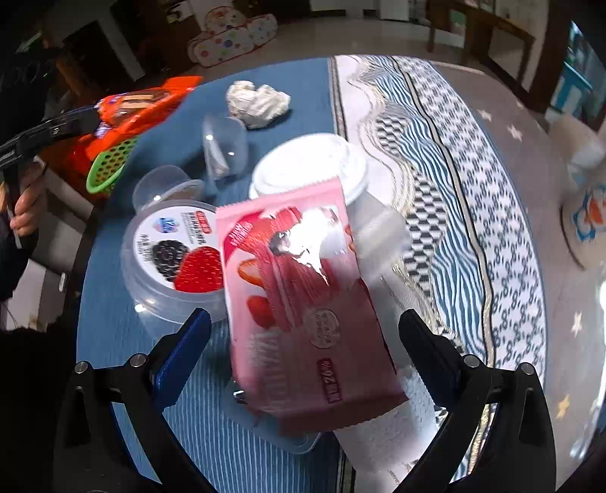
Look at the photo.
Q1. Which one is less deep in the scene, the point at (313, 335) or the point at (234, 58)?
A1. the point at (313, 335)

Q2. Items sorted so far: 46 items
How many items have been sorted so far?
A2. A total of 46 items have been sorted so far.

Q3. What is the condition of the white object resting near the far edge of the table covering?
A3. It is crumpled into a loose ball.

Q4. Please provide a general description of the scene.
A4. A table with a blue and patterned covering holds a pile of items, including a pink packet, plastic containers and a crumpled white object. Two dark gripper fingers extend into the foreground, while another gripping tool, held by a hand at the left, is near an orange packet. Furniture and a tiled floor are visible in the background.

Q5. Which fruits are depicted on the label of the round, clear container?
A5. A dark berry and a red berry

